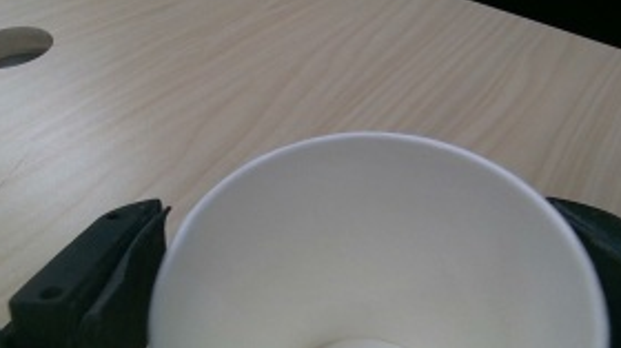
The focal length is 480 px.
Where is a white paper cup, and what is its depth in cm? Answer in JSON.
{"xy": [378, 324], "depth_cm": 12.8}
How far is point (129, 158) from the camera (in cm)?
21.9
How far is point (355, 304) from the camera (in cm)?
12.0
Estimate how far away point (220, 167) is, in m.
0.22
